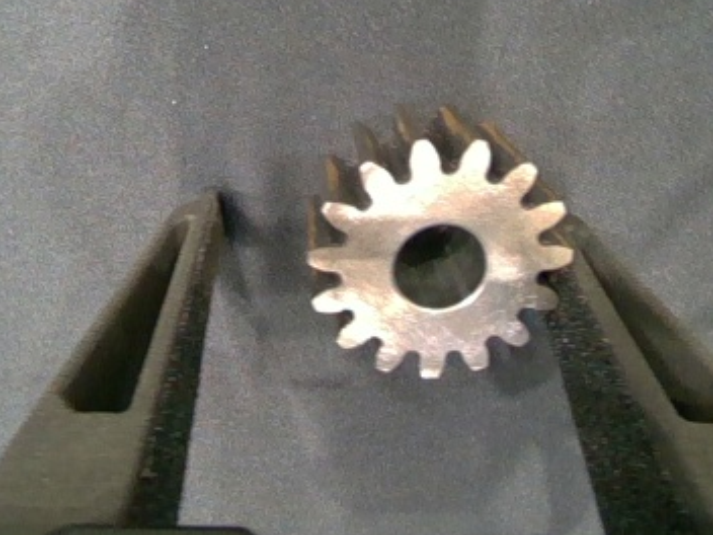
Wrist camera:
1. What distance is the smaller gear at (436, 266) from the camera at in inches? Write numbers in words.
five inches
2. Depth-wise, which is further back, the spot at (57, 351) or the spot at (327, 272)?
the spot at (57, 351)
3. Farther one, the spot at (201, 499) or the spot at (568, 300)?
the spot at (201, 499)
